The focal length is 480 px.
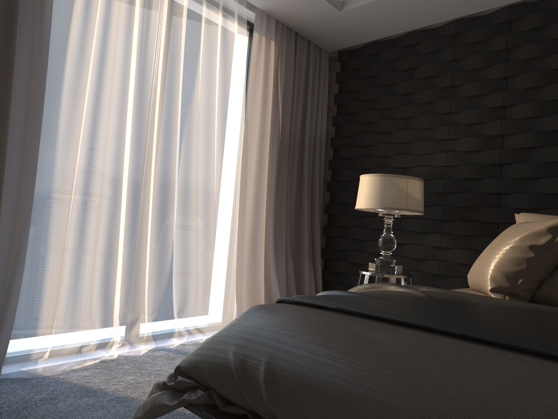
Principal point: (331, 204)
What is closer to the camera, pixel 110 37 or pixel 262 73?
pixel 110 37

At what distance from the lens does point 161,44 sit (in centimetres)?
296

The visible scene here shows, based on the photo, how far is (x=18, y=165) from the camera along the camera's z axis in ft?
7.47

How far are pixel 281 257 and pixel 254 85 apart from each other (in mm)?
1368

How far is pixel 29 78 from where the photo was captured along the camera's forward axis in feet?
7.60

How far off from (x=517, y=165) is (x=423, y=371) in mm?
2369

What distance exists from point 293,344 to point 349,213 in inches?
110

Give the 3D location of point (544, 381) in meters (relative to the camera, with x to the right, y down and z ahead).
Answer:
(0.44, 0.37, 1.00)

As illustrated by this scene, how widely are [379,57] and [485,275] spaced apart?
101 inches

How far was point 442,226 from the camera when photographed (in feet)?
11.6

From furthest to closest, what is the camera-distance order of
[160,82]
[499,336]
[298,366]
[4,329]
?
[160,82]
[4,329]
[298,366]
[499,336]

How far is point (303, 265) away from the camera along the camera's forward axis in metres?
4.02

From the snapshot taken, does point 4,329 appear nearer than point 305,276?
Yes

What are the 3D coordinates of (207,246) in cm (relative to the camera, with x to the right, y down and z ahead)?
(-88, 29, 339)

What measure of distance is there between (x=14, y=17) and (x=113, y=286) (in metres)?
1.46

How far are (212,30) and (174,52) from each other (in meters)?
0.40

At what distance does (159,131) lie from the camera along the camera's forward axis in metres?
3.08

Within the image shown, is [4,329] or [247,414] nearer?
[247,414]

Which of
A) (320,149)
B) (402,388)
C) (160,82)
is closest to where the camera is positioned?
(402,388)

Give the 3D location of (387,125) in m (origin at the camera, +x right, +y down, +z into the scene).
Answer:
(0.45, -0.64, 3.91)

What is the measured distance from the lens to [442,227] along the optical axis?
352cm

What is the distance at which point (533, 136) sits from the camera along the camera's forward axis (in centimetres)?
309

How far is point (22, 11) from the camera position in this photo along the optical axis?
233 centimetres
